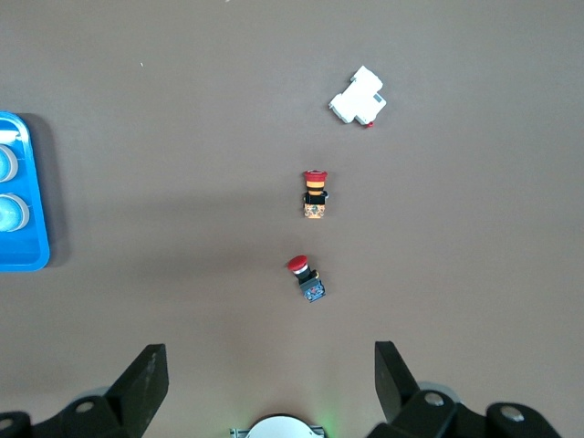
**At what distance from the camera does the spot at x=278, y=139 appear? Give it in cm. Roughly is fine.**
about 58 cm

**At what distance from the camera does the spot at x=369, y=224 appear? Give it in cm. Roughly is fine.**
about 62 cm

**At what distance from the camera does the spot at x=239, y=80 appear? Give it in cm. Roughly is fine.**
about 56 cm

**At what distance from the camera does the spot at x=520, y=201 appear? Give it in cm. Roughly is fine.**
about 61 cm

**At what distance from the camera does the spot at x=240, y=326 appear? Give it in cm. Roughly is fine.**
about 66 cm

